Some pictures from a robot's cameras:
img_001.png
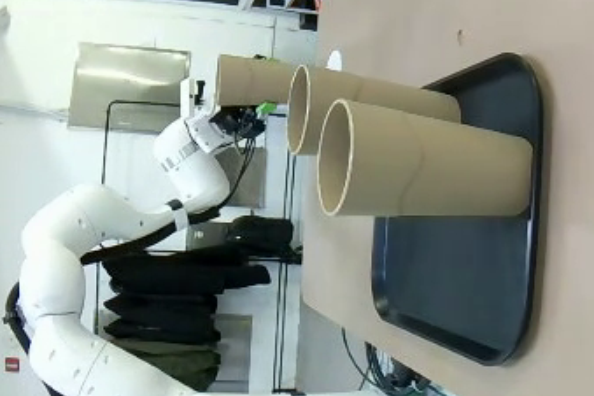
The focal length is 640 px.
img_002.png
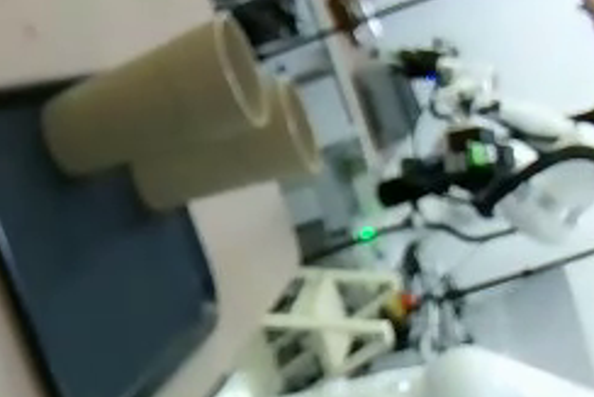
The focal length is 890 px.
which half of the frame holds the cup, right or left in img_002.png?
Left.
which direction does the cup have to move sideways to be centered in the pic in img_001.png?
Left.
